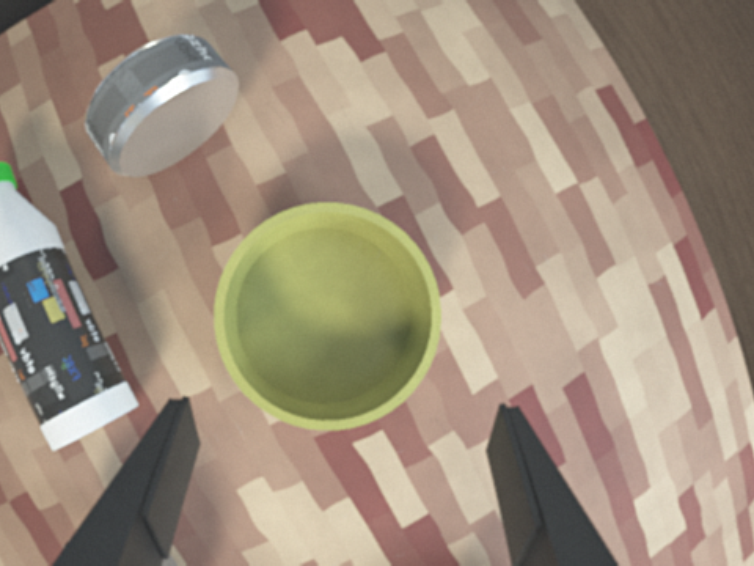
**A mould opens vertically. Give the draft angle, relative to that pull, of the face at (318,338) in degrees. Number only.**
90

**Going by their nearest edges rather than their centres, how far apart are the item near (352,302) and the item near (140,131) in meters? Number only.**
0.072

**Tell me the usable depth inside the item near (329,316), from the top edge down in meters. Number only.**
0.042

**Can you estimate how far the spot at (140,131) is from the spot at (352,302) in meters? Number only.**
0.151

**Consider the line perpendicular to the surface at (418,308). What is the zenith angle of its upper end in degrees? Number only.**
88

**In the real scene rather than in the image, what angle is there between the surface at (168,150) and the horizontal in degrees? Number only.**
90

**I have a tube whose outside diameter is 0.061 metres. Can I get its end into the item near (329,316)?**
yep

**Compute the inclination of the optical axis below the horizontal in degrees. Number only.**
80

